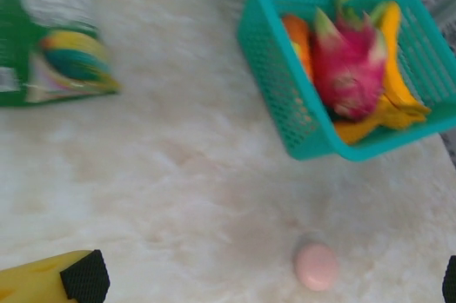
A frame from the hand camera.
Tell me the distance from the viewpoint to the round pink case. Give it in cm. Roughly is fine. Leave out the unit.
35
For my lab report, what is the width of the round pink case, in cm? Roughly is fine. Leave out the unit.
5
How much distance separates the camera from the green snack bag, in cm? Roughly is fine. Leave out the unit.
29
